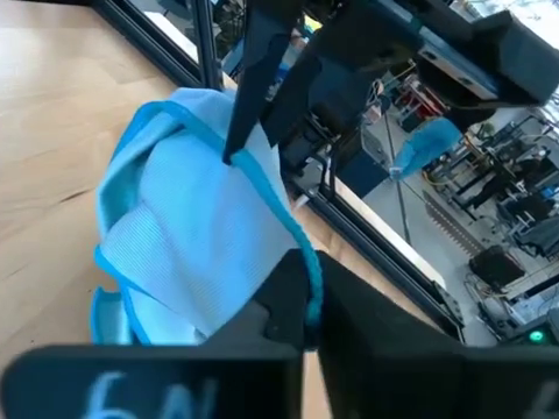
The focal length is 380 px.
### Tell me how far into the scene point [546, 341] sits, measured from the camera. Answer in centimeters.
Its depth is about 299.7 centimeters.

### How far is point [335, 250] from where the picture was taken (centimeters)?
The camera is 52.2 centimeters from point [335, 250].

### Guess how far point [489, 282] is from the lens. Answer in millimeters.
Roughly 4150 millimeters from the viewpoint.

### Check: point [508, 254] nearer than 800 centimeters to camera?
Yes

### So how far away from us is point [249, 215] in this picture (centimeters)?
14.3 centimeters.

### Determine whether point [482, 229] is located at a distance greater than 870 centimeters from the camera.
No

